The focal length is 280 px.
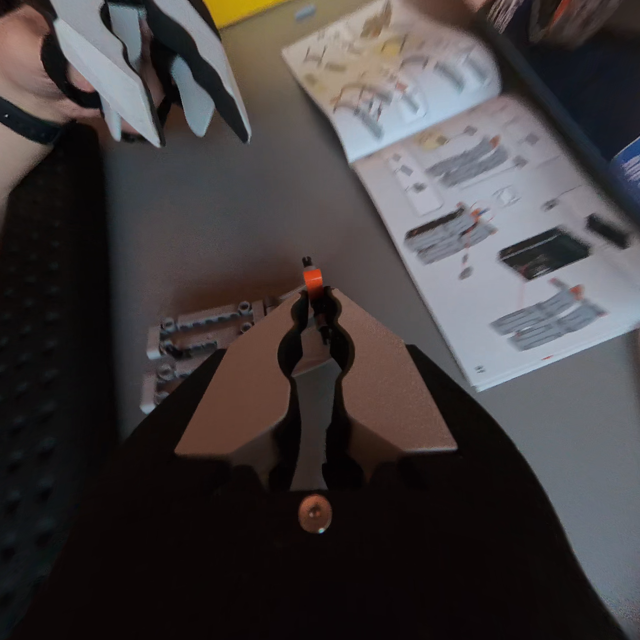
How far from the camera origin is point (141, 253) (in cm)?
23.6

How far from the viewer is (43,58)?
0.162 meters

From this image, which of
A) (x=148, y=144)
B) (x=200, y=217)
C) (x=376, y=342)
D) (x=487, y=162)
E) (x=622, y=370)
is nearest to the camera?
(x=376, y=342)

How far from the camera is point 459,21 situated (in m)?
0.245

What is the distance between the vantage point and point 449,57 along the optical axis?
0.695ft

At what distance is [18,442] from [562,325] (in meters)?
0.327

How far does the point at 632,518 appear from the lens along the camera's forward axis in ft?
0.417

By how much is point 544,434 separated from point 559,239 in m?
0.114

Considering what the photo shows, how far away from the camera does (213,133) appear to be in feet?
0.878

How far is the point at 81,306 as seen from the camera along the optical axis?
205 millimetres

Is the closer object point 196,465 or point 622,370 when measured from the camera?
point 196,465

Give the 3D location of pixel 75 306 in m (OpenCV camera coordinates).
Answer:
(-0.175, -0.010, 0.204)

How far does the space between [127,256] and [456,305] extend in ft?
0.842

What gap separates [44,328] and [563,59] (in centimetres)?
36.8

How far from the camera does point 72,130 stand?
0.932ft

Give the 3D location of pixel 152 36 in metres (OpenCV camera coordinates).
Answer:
(-0.112, -0.190, 0.188)

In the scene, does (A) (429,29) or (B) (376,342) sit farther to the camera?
(A) (429,29)

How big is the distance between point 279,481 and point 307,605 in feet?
0.426

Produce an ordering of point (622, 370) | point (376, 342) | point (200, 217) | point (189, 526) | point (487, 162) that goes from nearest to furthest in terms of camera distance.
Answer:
1. point (189, 526)
2. point (376, 342)
3. point (622, 370)
4. point (487, 162)
5. point (200, 217)

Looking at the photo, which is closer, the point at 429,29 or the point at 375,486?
the point at 375,486

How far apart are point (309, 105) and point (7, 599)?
0.380 meters

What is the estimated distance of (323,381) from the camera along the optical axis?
17.4cm

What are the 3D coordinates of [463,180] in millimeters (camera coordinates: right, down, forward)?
(98, -94, 190)
